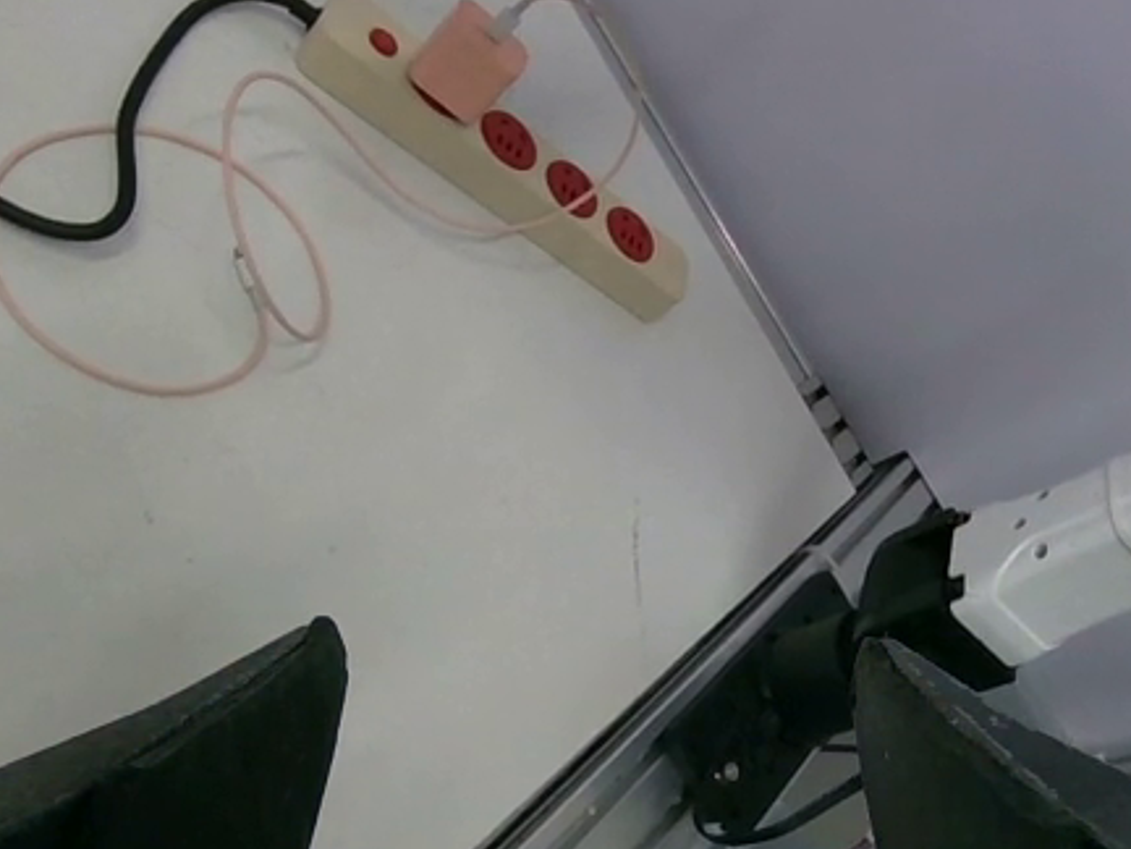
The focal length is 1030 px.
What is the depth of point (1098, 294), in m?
0.682
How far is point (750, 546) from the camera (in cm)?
63.1
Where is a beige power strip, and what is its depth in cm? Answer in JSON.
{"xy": [359, 53], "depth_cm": 50.5}
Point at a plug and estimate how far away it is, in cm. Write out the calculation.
Location: (469, 61)
Endpoints: (435, 104), (507, 17)
Apparent size = sqrt((507 - 435)^2 + (104 - 17)^2) = 113 px
Real size: about 5.7 cm
Depth = focal length * real size / apparent size = 1030 * 5.7 / 113 = 52.0 cm
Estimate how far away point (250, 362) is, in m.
0.434
